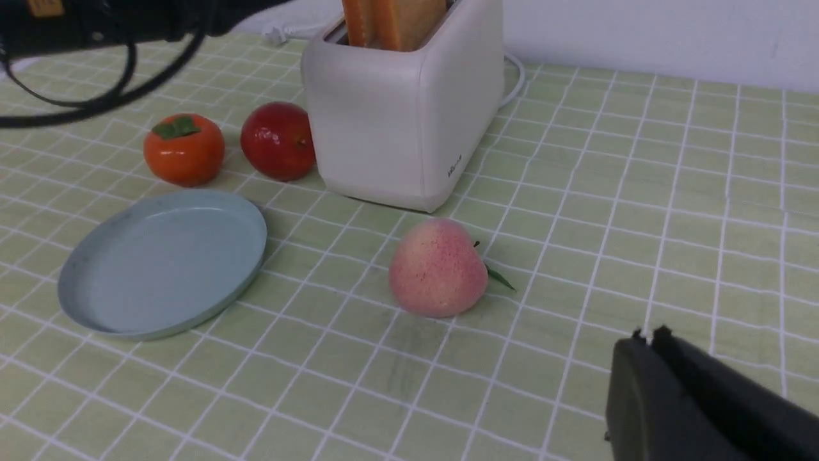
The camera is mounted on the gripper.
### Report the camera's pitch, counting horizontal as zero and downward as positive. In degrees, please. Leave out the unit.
42

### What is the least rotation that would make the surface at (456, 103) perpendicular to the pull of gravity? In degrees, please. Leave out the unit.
89

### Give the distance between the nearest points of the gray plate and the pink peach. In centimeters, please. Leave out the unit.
13.3

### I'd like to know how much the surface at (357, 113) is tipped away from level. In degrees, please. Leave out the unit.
87

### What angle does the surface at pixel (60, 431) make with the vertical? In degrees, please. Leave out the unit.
90

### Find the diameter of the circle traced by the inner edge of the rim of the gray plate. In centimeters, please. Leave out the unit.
17.6

